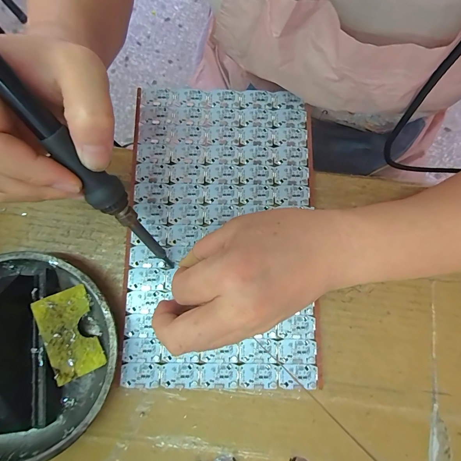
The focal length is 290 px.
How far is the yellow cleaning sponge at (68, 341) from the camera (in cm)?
20.9
